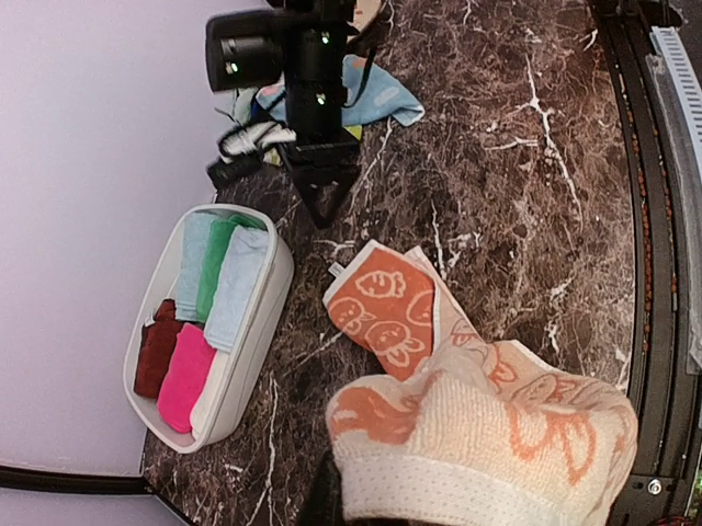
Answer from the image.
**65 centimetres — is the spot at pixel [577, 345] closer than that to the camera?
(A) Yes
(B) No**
A

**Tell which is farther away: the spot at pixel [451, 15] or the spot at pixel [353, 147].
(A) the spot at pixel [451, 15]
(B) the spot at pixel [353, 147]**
A

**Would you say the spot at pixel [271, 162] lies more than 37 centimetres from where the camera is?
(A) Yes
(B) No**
A

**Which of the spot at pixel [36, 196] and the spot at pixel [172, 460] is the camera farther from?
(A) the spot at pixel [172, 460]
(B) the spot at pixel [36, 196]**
A

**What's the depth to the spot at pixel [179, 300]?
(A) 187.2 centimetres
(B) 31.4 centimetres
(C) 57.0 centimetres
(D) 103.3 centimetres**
C

